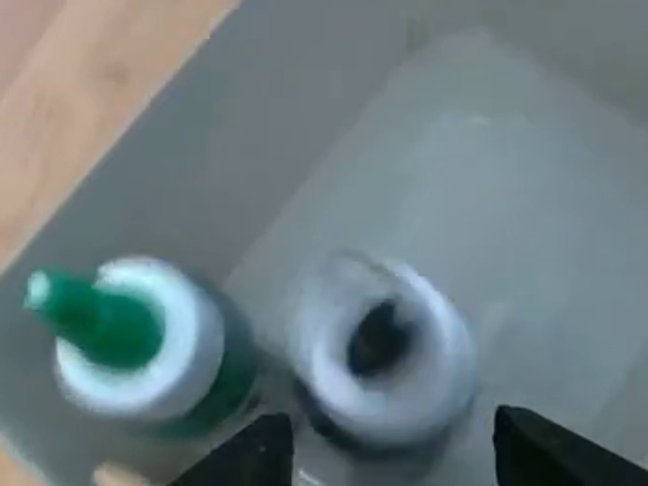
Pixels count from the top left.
image from the wrist: is it up or down to get on the bottle near <153, 338>
1. up
2. down
1
For the bottle near <153, 338>, what's the left/right correction for the gripper?
1. right: 3.9 cm
2. left: 3.9 cm
2
